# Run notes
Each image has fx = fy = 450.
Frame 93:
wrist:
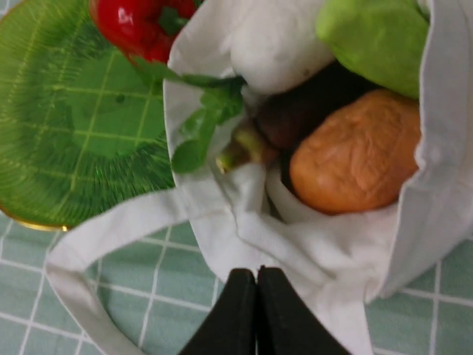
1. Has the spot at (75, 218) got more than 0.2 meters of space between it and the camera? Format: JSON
{"answer": true}
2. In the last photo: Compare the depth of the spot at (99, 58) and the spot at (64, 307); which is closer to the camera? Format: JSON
{"answer": "spot at (64, 307)"}
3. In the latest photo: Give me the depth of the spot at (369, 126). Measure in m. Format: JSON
{"answer_m": 0.272}
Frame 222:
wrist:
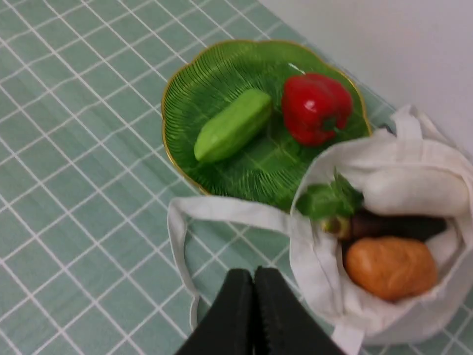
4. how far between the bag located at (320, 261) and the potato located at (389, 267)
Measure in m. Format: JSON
{"answer_m": 0.079}
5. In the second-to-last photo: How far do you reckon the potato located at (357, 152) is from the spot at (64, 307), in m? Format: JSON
{"answer_m": 0.231}
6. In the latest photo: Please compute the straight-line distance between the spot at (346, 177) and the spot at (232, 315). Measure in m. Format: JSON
{"answer_m": 0.391}
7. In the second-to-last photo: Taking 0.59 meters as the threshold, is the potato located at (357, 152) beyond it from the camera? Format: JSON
{"answer": false}
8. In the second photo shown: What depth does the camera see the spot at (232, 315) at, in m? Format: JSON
{"answer_m": 0.096}
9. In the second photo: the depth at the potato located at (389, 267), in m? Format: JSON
{"answer_m": 0.431}
